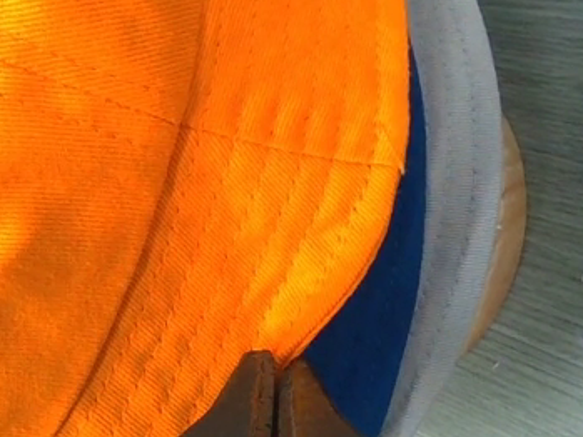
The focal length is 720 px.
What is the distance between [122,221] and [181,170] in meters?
0.018

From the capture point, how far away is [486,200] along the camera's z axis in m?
0.165

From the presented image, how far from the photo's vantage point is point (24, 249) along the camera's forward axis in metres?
0.171

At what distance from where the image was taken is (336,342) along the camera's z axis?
0.158 metres

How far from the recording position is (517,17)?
28.5 cm

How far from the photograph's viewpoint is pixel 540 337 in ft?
0.870

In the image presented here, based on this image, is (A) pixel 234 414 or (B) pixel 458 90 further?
(B) pixel 458 90

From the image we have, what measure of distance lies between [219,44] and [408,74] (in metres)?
0.047

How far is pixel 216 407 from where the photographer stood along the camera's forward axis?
10.8 cm

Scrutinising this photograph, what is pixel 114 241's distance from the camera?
0.562 feet

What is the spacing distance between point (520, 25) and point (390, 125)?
16.1 cm

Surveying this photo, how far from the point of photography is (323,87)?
156mm

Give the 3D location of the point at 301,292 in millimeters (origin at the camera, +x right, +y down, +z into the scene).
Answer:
(2, 15, 147)

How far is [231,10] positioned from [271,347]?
0.258 ft

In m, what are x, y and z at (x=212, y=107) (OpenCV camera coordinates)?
(-0.018, -0.025, 0.171)

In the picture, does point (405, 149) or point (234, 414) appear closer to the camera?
point (234, 414)

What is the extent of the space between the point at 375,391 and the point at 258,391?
0.051 metres

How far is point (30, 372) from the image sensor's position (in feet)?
0.540

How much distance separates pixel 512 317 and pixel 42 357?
17.8 centimetres

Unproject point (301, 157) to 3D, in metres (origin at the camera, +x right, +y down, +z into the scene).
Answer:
(0.002, -0.013, 0.156)

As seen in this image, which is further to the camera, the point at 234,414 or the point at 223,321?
the point at 223,321
